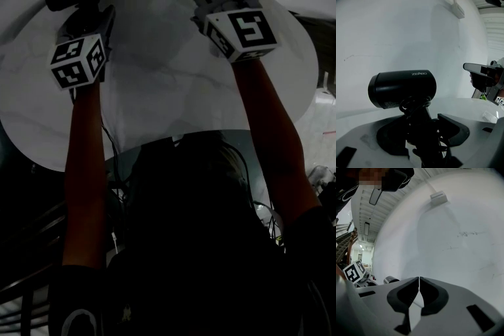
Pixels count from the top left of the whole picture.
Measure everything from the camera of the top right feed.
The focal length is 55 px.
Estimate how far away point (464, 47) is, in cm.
27.3
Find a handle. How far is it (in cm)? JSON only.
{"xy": [419, 118], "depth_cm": 7.2}
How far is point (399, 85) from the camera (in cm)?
7.3
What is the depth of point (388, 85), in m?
0.069
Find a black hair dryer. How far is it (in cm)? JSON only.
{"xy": [402, 88], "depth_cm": 7.4}
